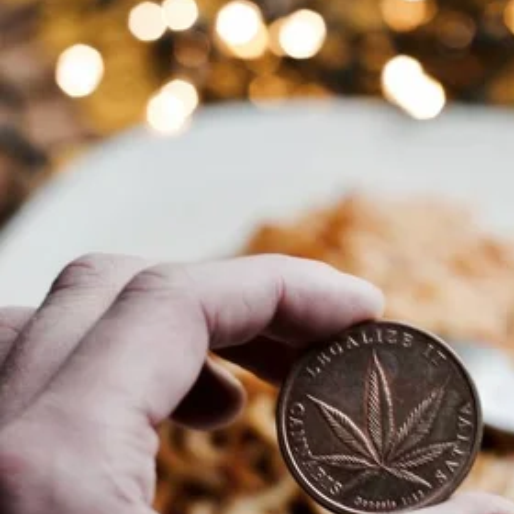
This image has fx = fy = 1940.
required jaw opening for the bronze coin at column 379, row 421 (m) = 0.039
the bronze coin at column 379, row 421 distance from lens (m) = 0.369
